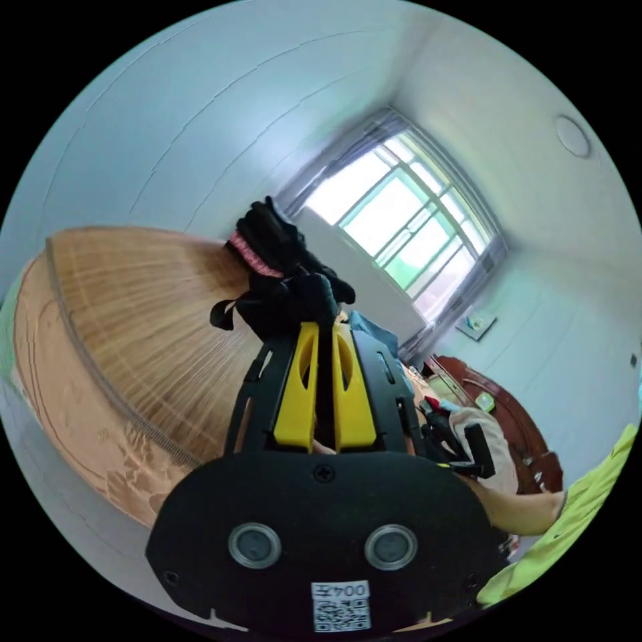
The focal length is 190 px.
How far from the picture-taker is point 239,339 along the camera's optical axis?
38.9cm

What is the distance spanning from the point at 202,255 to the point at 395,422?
65.8 centimetres

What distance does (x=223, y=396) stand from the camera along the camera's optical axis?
251mm

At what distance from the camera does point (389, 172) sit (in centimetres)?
212.3

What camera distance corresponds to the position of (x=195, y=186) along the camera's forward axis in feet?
3.163

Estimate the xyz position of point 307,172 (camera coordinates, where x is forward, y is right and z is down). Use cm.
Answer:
(208.6, -20.6, -212.7)

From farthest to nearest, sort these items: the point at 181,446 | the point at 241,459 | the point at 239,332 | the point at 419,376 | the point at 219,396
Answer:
the point at 419,376
the point at 239,332
the point at 219,396
the point at 181,446
the point at 241,459

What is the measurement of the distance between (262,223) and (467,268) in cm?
340.8

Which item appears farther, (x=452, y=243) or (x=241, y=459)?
(x=452, y=243)

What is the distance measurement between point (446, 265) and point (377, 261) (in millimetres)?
1237

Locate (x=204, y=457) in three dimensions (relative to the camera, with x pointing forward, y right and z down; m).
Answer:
(0.162, -0.138, 0.154)

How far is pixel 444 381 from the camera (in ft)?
6.569

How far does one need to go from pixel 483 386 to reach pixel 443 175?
3.095 meters

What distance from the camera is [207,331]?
0.326 meters

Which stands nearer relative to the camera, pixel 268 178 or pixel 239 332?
pixel 239 332

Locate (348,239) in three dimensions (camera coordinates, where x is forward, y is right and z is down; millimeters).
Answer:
(2412, 346, -1196)

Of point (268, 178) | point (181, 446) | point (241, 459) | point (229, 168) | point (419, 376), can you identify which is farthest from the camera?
point (419, 376)

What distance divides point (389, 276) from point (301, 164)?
6.514 ft

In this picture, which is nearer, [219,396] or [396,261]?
[219,396]

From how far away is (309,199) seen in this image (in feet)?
7.466

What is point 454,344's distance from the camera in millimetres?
2498

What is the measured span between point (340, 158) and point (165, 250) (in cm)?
277.9

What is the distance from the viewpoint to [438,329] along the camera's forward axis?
2788mm
